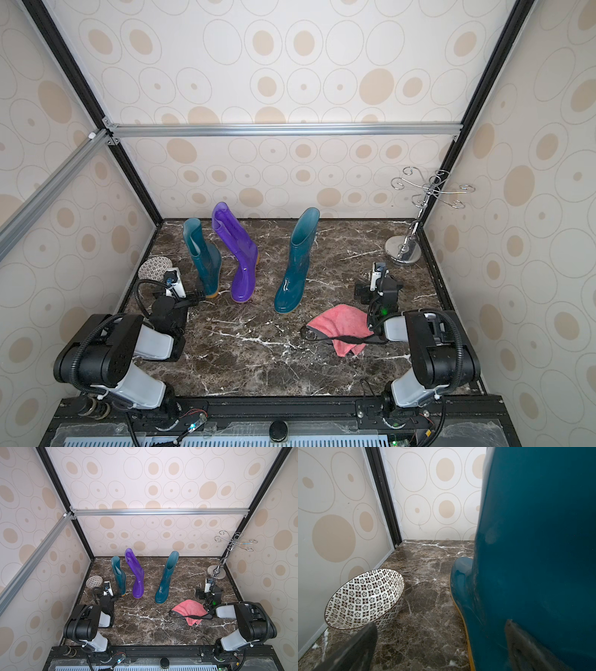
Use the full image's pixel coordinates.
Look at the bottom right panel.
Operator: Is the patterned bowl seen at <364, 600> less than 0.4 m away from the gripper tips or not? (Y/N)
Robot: Y
